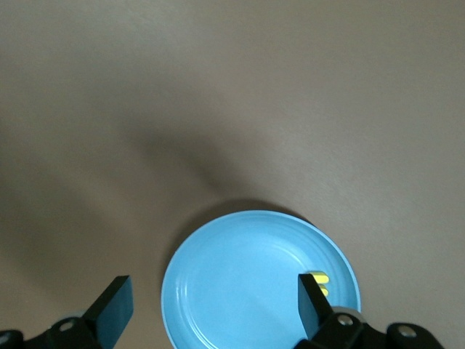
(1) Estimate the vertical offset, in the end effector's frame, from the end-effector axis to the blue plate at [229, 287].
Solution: down: 7.4 cm
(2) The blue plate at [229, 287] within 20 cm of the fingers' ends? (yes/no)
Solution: yes
